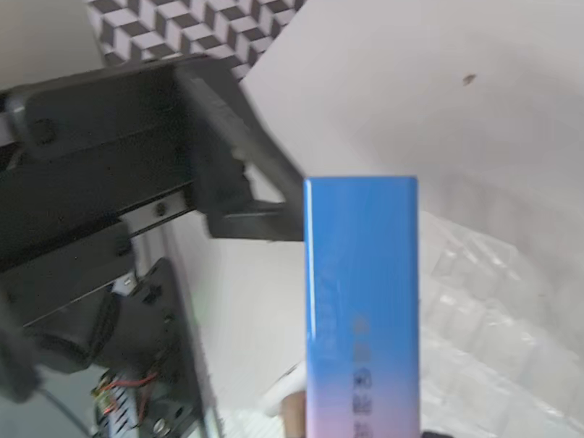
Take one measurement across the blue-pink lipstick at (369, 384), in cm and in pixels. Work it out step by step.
Real span ≈ 1.8 cm
Edges: (307, 385), (419, 384)
Apparent span = √((419 - 307)² + (385 - 384)²) = 112 px
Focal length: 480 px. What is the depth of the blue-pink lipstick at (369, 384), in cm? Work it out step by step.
Depth = focal length × real span / apparent span = 480 × 1.8 / 112 = 7.7 cm
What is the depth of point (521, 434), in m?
0.247
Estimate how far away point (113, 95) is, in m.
0.162
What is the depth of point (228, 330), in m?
0.414
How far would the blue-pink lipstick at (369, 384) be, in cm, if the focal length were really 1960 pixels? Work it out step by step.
Depth = focal length × real span / apparent span = 1960 × 1.8 / 112 = 31.5 cm
